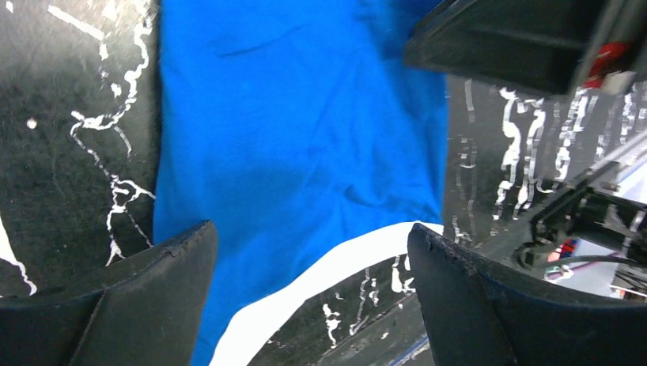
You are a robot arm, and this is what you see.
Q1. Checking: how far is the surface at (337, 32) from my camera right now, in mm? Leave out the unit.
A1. 177

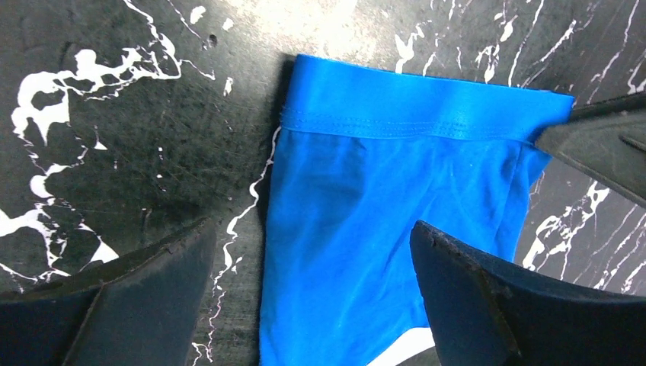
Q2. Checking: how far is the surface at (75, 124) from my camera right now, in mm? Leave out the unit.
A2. 126

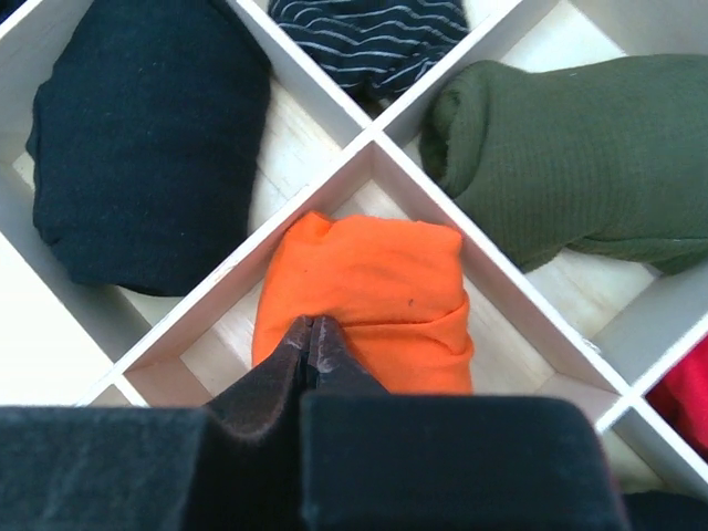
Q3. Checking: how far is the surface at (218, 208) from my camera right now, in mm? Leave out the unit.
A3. 161

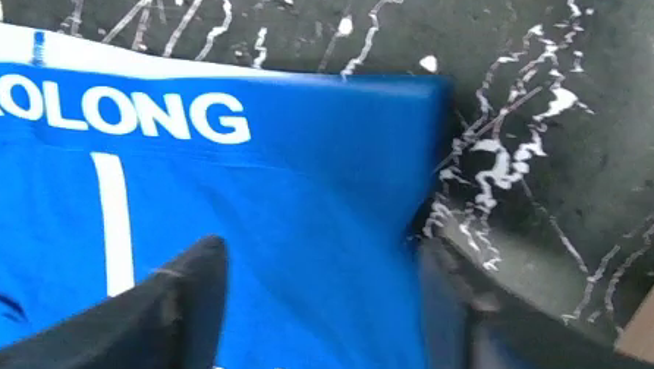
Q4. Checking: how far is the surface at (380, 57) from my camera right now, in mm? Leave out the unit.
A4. 181

